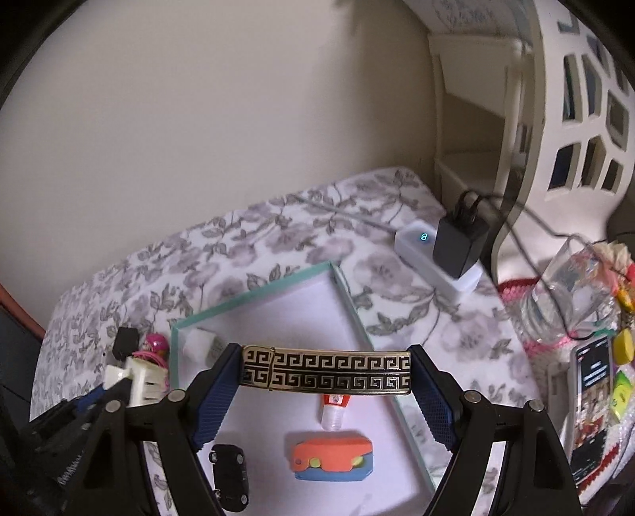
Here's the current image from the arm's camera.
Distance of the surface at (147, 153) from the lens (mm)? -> Roughly 348 millimetres
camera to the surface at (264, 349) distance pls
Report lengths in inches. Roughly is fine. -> Roughly 4 inches
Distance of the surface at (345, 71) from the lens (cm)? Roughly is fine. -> Roughly 31 centimetres
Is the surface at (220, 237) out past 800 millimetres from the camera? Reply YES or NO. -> NO
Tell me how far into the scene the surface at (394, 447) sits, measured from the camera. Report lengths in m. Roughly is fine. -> Roughly 0.18 metres
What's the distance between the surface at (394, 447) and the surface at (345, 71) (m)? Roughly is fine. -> Roughly 0.53 metres
